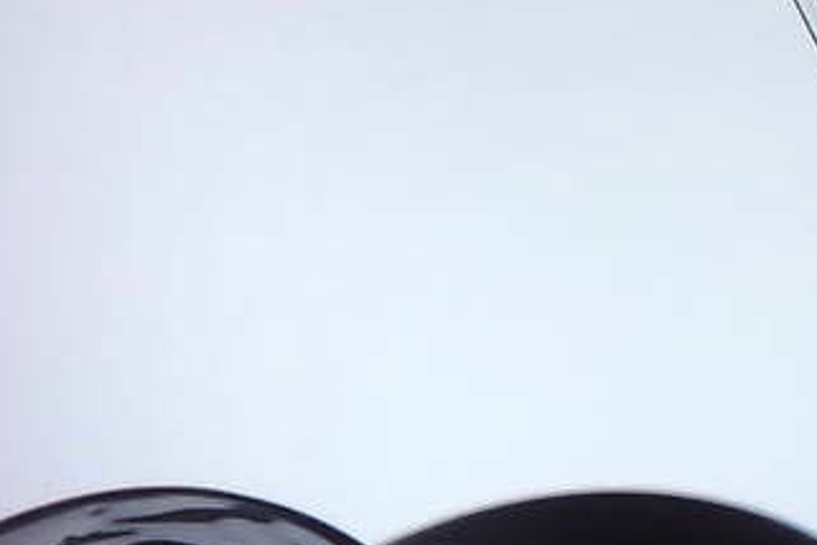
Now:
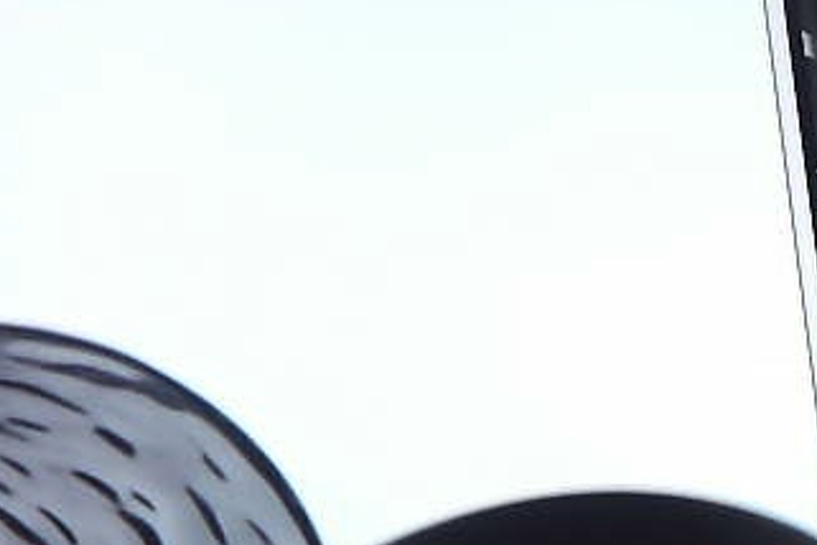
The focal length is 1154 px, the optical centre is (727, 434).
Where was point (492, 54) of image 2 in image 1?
[544, 162]
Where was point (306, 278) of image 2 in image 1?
[432, 414]
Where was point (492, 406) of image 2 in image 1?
[639, 470]
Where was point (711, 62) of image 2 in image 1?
[763, 87]
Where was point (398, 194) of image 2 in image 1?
[493, 314]
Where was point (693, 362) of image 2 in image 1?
out of view
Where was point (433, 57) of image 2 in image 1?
[490, 184]
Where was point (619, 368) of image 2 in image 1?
[756, 397]
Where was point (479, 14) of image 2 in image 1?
[522, 131]
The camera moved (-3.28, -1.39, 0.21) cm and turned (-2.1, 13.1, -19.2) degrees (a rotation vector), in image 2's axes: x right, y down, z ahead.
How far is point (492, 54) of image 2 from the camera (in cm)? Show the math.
Match in image 1: (544, 162)
Lens distortion: small
With the camera's turn undone = (544, 162) rotated by (2.1, -13.1, 19.2) degrees = (377, 7)
Shift in x = 377 − 492 = -115 px
Pixels from centre = 377 − 727 = -350 px
Depth = (focal length × move right − pixels from centre × move ahead) / shift = (1154 × (-3.28) − (-350) × 0.21) / (-115) = (-3785.12 − (-73.5)) / (-115) = -3711.62 / (-115) = 32.3 cm
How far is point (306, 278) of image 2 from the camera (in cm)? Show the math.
Match in image 1: (432, 414)
Lens distortion: small
With the camera's turn undone = (432, 414) rotated by (2.1, -13.1, 19.2) degrees = (165, 217)
Shift in x = 165 − 306 = -141 px
Pixels from centre = 165 − 727 = -562 px
Depth = (focal length × move right − pixels from centre × move ahead) / shift = (1154 × (-3.28) − (-562) × 0.21) / (-141) = (-3785.12 − (-118.02)) / (-141) = -3667.1 / (-141) = 26.0 cm
